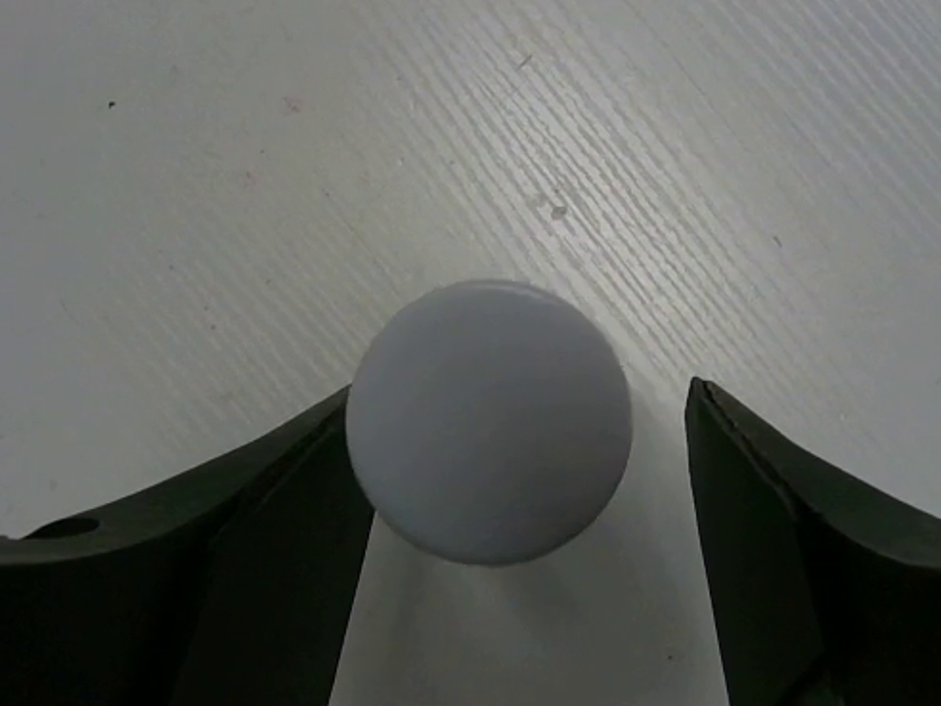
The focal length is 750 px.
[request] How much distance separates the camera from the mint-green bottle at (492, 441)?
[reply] About 8 cm
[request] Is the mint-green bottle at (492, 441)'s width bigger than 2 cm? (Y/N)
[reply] Y
